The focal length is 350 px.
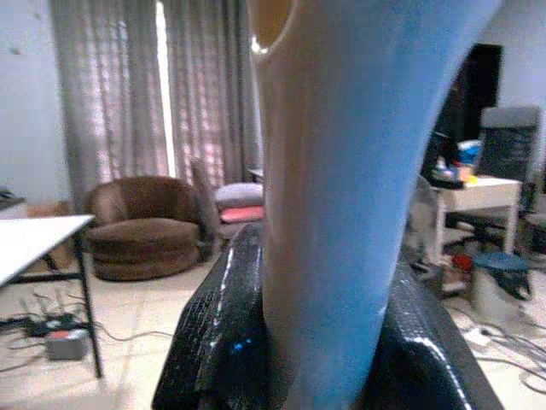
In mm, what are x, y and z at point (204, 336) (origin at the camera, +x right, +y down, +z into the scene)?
(-11, 22, 57)

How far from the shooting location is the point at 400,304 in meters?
0.062

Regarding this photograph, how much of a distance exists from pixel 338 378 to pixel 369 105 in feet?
0.146

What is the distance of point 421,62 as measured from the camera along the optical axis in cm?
4.7

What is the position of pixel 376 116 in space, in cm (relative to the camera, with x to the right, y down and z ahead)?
(1.5, -1.3, 4.9)

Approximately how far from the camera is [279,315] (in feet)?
0.186

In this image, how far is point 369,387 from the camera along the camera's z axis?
0.063 metres

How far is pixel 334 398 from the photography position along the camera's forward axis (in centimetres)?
6.0

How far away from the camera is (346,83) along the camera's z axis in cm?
4.8

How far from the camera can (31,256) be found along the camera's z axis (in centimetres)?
85.2

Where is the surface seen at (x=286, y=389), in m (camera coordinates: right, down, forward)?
(0.002, 0.033, 0.061)

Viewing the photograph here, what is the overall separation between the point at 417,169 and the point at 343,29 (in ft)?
0.082

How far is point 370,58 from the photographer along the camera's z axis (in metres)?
0.046

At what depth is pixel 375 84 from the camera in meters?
0.047
